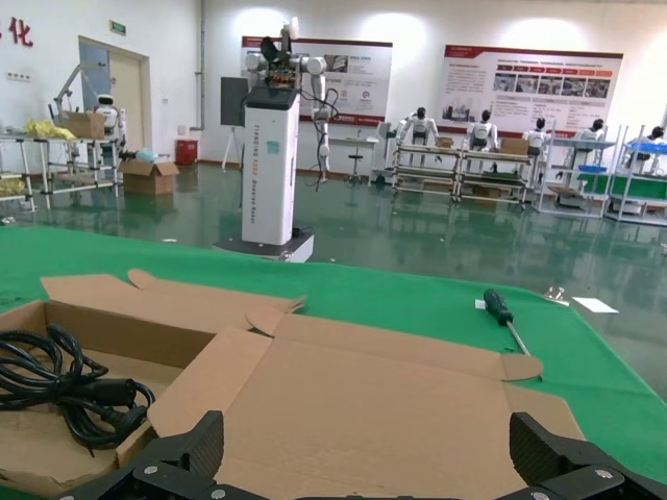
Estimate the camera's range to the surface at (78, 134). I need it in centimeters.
Approximately 458.9 cm.

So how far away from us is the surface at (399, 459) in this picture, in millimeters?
Approximately 292 mm.

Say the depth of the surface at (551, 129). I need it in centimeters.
Approximately 630.9 cm.

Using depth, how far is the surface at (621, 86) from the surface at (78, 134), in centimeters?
Approximately 739.4 cm.

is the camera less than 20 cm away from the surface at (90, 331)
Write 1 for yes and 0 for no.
0

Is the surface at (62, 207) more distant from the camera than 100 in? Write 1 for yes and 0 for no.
1

